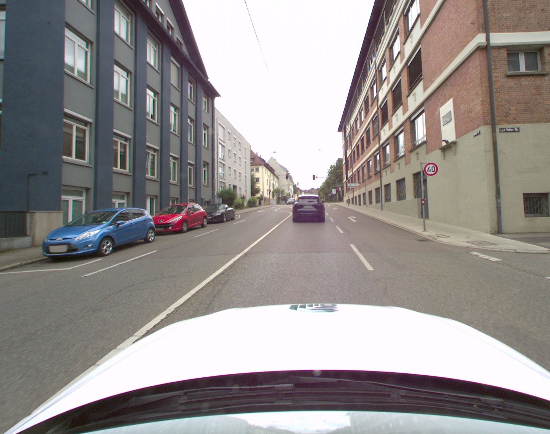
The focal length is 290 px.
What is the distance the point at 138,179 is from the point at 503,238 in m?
18.4

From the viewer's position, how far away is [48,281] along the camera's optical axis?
685 cm

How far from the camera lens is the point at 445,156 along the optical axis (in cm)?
1305

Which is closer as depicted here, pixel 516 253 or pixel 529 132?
pixel 516 253

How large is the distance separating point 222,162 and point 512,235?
123ft

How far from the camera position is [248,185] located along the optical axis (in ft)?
191

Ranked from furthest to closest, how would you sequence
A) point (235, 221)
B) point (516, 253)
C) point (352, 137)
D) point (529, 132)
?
point (352, 137) → point (235, 221) → point (529, 132) → point (516, 253)

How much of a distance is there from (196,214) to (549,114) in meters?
16.6

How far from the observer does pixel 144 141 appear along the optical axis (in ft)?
61.6

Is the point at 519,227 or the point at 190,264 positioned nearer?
the point at 190,264

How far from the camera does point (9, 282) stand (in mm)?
7147

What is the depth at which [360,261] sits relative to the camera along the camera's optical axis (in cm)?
660

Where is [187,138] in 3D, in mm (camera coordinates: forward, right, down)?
(24695, -7126, -6490)

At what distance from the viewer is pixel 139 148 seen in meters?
18.1

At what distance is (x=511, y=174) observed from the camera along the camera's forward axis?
9.67 m

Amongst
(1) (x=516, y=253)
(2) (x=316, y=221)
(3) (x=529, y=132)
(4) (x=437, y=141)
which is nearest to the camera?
(1) (x=516, y=253)

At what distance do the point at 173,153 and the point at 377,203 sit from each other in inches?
771

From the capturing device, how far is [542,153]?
31.1 feet

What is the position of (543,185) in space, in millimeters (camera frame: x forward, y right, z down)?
(9500, 9876, -1112)

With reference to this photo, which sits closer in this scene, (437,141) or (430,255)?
(430,255)

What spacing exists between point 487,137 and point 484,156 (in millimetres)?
711

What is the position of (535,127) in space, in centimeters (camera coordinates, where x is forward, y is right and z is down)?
(948, 970, -325)

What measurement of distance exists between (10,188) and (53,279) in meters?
7.59
